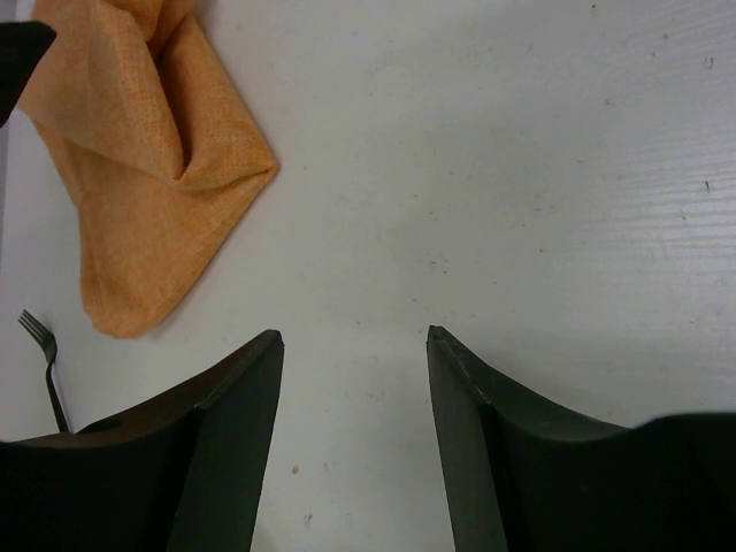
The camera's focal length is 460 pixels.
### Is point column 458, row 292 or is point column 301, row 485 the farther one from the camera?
point column 301, row 485

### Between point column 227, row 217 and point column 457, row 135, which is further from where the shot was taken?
point column 227, row 217

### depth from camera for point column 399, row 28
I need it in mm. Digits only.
225

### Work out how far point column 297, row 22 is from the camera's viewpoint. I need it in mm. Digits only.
265

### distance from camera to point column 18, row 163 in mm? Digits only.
558

